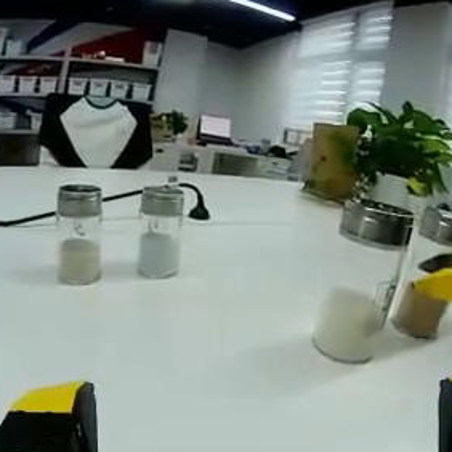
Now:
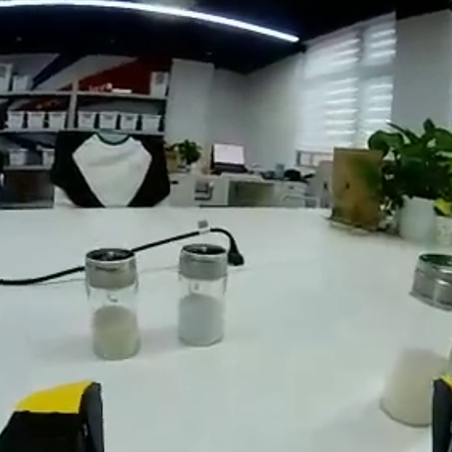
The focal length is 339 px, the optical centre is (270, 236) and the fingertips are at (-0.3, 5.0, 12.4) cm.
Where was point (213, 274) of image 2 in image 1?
[171, 211]
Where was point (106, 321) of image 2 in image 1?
[71, 250]
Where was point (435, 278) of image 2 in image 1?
[361, 215]
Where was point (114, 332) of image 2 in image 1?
[78, 259]
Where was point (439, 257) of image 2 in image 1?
[370, 203]
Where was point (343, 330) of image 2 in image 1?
[293, 279]
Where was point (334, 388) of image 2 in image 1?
[271, 322]
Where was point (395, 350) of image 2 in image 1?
[326, 289]
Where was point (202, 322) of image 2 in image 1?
[159, 257]
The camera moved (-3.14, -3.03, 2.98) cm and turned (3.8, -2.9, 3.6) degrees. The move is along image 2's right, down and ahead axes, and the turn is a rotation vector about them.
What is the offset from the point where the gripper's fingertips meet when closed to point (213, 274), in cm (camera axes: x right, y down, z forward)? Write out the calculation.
Match in image 1: (171, 211)
Lens distortion: small
With the camera's turn undone = (171, 211) rotated by (-3.8, 2.9, -3.6) degrees = (189, 239)
Shift in y = 239 - 274 = -35 px
Pixels from centre = 239 - 236 = 3 px
Depth = (focal length * move down - pixels from centre * move ahead) / shift = (339 * (-3.03) - 3 * 2.98) / (-35) = (-1027.17 - 8.94) / (-35) = -1036.11 / (-35) = 29.6 cm
Right of the camera = (x - centre x) * depth / focal length = (213 - 270) * 29.6 / 339 = -5.0 cm
Down from the camera = (y - centre y) * depth / focal length = (274 - 236) * 29.6 / 339 = 3.3 cm
From the fingertips = (right, down, depth) - fingertips = (-5.0, 3.3, 29.6) - (-0.3, 5.0, 12.4) = (-4.7, -1.7, 17.2) cm
Would the fingertips close on that exact spot? no
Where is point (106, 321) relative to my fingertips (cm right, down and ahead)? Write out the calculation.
Match in image 1: (71, 250)
Lens distortion: too large to triangulate
Depth by eye ≈ 24.6 cm
Right of the camera ≈ -13.3 cm
Down from the camera ≈ 6.9 cm
From the fingertips = (right, down, depth) - fingertips = (-13.3, 6.9, 24.6) - (-0.3, 5.0, 12.4) = (-13.0, 1.9, 12.2) cm
Would the fingertips close on that exact spot? no
